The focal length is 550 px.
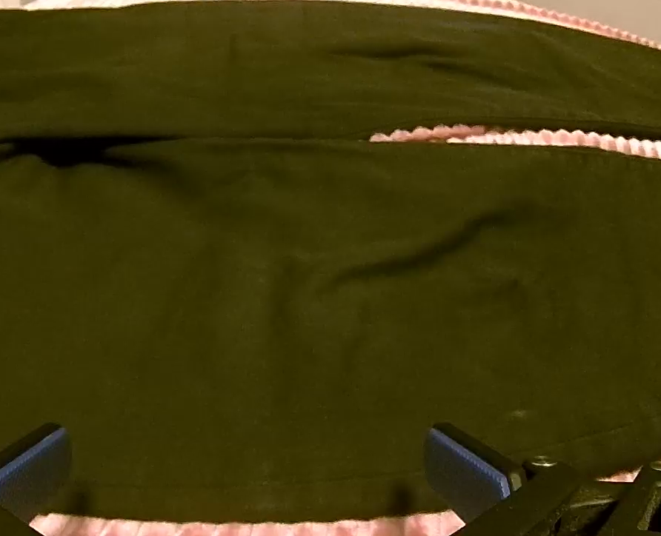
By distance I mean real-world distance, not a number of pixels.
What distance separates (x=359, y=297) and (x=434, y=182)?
0.094m

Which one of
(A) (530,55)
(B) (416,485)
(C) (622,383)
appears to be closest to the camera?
(B) (416,485)

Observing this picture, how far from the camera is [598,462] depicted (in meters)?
0.195

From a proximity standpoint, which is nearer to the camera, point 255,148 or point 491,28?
point 255,148

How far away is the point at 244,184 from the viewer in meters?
0.292

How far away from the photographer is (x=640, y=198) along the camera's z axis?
29.9cm

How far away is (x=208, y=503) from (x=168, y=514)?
14 millimetres

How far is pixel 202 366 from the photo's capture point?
21.1cm

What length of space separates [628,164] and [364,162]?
17.7 centimetres

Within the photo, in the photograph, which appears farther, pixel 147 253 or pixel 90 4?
pixel 90 4

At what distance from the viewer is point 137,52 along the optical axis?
1.245 ft

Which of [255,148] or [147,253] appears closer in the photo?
[147,253]

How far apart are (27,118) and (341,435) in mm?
277

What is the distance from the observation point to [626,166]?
31.7 centimetres

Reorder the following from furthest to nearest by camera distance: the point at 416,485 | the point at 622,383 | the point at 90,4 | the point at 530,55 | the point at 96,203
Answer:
1. the point at 90,4
2. the point at 530,55
3. the point at 96,203
4. the point at 622,383
5. the point at 416,485

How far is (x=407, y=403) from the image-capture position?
20.7 cm

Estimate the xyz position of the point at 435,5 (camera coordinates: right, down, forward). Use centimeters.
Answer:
(11.3, -26.2, 50.7)

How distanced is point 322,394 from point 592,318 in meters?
0.134

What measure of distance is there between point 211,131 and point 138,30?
0.167 m

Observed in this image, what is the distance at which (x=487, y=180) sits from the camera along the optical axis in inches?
11.84

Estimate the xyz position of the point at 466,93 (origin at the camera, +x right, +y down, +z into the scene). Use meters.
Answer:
(0.098, -0.122, 0.369)

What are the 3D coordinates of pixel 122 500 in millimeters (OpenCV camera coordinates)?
(-70, 81, 170)

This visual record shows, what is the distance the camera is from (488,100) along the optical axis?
36.6cm
